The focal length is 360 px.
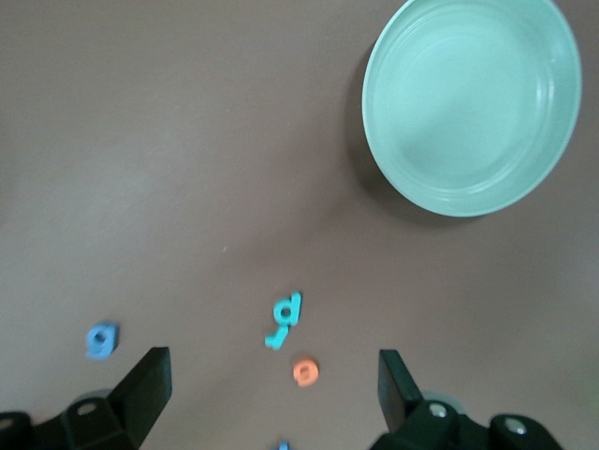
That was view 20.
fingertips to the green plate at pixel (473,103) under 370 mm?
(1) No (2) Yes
(2) Yes
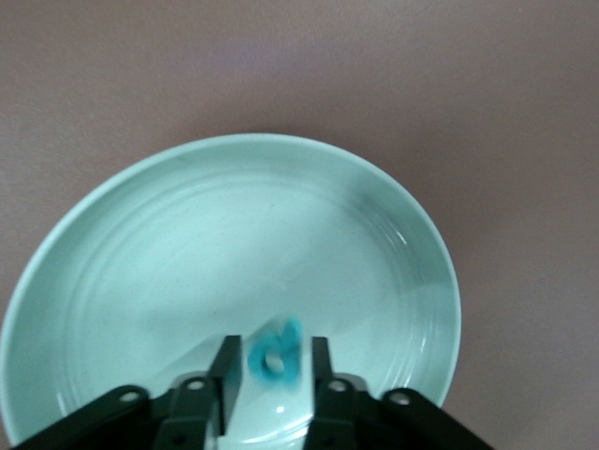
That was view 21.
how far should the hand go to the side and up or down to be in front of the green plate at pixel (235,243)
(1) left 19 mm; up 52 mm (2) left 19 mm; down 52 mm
(1) left 19 mm; up 52 mm
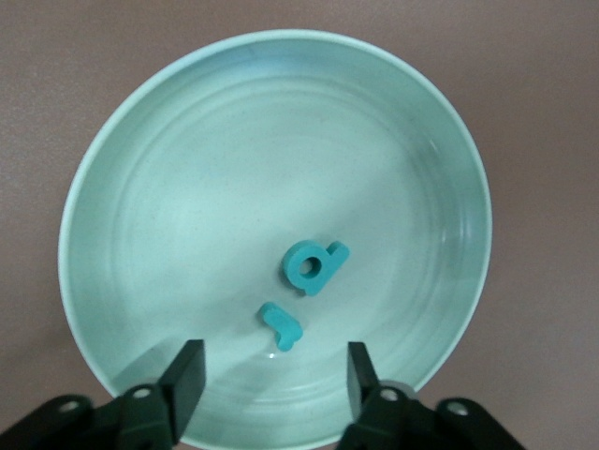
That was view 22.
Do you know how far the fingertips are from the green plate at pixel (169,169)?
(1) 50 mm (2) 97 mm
(2) 97 mm
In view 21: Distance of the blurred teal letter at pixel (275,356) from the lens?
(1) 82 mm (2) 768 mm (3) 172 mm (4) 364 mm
(3) 172 mm
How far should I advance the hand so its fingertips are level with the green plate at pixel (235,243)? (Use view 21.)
8 mm
